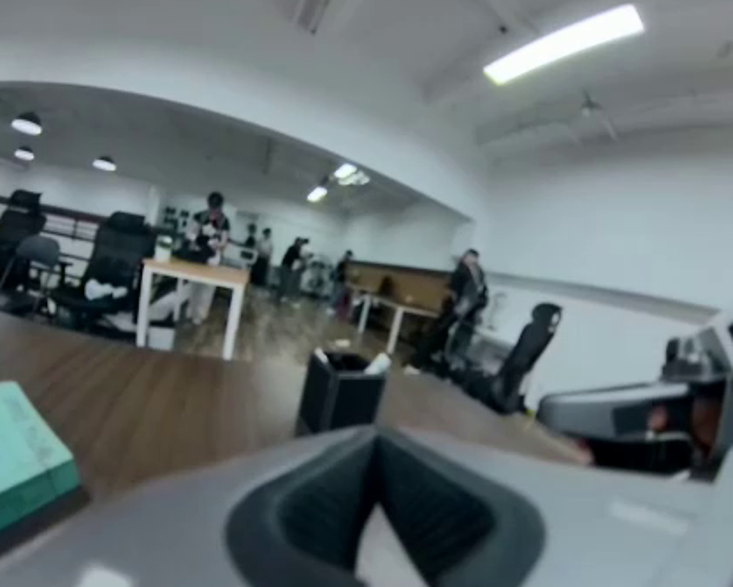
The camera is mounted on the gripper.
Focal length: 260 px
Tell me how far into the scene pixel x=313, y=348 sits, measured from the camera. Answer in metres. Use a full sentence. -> Pixel x=313, y=348 lies at roughly 3.05 m from the camera.
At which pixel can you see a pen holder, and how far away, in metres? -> x=340, y=391, 0.33 m
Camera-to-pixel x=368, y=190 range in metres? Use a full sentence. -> Pixel x=368, y=190 appears at a camera distance of 5.99 m.
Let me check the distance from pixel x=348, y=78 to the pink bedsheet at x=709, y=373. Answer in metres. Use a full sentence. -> This image doesn't seem to have a pink bedsheet in it.
